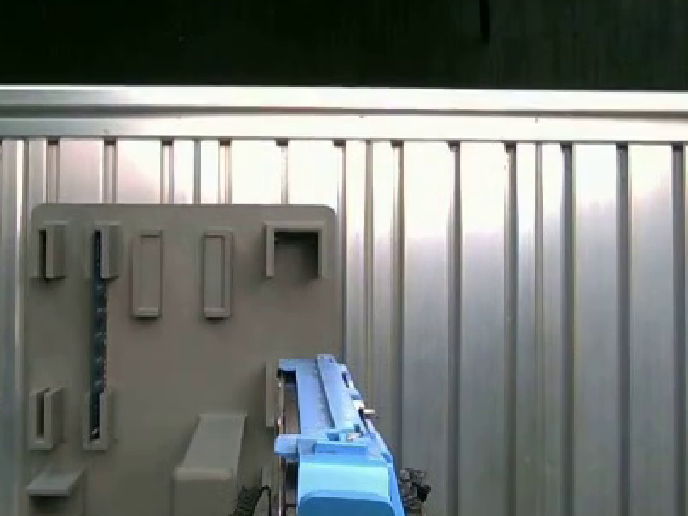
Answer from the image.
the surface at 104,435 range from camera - 42.4 cm
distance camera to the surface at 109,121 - 44.6 cm
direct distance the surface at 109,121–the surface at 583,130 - 32.7 cm
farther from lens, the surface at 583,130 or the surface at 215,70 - The surface at 215,70
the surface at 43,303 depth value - 43.8 cm
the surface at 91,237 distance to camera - 41.9 cm
